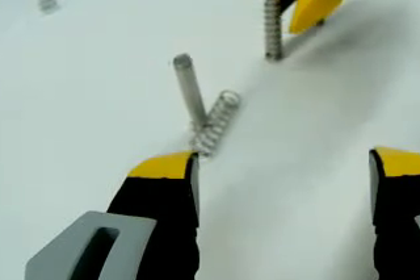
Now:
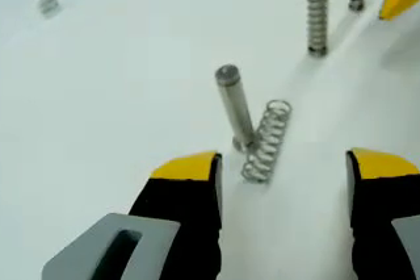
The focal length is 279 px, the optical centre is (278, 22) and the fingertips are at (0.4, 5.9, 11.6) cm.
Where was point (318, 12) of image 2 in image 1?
[273, 21]
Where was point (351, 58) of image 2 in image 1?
[303, 63]
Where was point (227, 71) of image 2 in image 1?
[182, 58]
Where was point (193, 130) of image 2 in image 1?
[165, 124]
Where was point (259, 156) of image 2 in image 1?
[208, 135]
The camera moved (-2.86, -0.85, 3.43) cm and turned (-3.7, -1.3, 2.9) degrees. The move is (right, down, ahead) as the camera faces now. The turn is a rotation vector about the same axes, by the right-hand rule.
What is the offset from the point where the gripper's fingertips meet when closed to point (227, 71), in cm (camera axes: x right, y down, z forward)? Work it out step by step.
Same point in image 1: (182, 58)
Lens distortion: too large to triangulate
Estimated depth ~ 12.1 cm
Right of the camera = (x - centre x) * depth / focal length = (227 - 278) * 12.1 / 279 = -2.2 cm
Down from the camera = (y - centre y) * depth / focal length = (71 - 22) * 12.1 / 279 = 2.1 cm
From the fingertips = (right, down, depth) - fingertips = (-2.2, 2.1, 12.1) - (0.4, 5.9, 11.6) = (-2.6, -3.8, 0.5) cm
Between the fingers? no
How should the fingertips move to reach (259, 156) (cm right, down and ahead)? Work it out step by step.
Same point in image 1: (208, 135)
Lens distortion: noticeable, but triangulation still works here
With the camera's turn undone = (208, 135) rotated by (3.7, 1.3, -2.9) degrees = (221, 117)
Disparity in y = 117 - 156 = -39 px
Pixels from centre = 117 - 22 = 95 px
Depth = (focal length * move down - pixels from centre * move ahead) / disparity = (279 * (-0.85) - 95 * 3.43) / (-39) = (-237.15 - 325.85) / (-39) = -563 / (-39) = 14.4 cm
Right of the camera ~ -1.1 cm
Down from the camera ~ 7.6 cm
From the fingertips = (right, down, depth) - fingertips = (-1.1, 7.6, 14.4) - (0.4, 5.9, 11.6) = (-1.5, 1.7, 2.8) cm
Between the fingers? no
